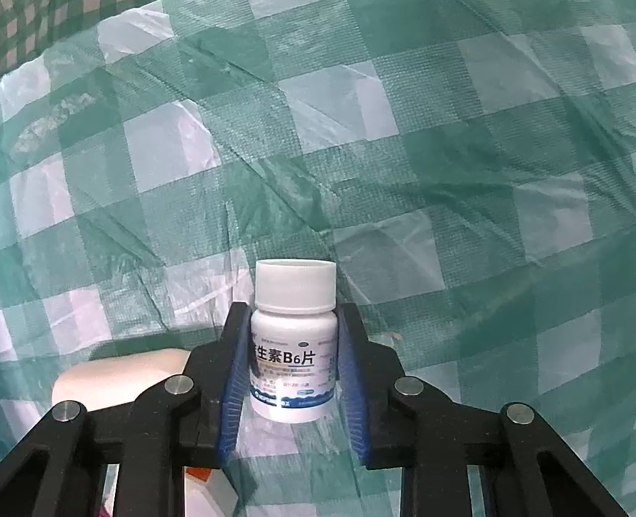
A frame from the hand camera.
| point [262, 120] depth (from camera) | 12.5cm |
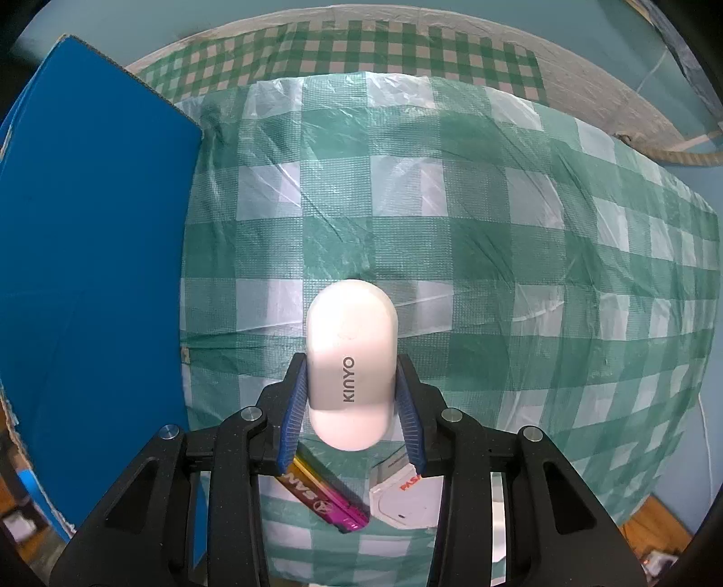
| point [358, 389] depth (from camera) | 10.6cm |
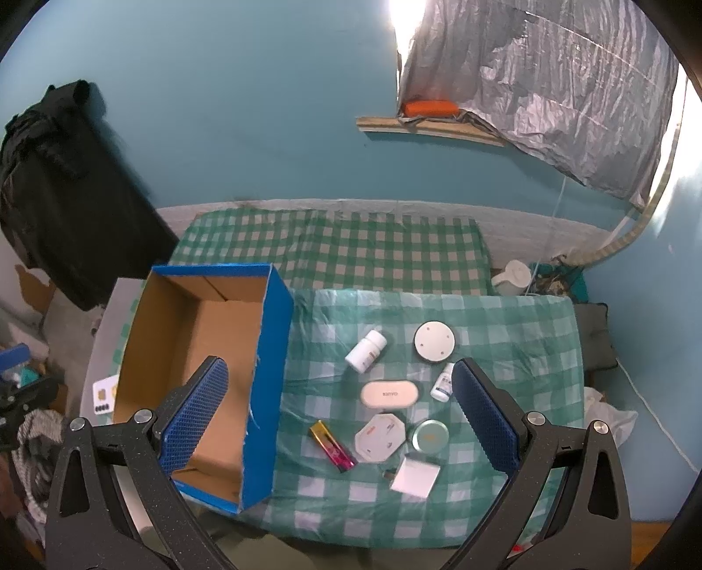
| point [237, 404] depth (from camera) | 35.6cm |
